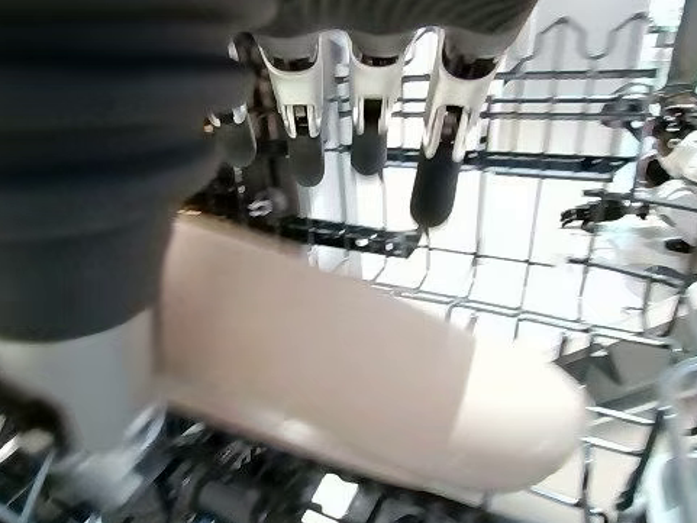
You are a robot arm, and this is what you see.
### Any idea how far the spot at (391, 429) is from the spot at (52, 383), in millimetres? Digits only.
83

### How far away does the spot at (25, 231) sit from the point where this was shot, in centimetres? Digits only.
6

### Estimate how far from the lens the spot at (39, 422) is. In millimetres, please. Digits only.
77

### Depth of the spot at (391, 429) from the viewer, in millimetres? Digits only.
124

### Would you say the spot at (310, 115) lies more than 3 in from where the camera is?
yes

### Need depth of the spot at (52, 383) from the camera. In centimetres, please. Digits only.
8

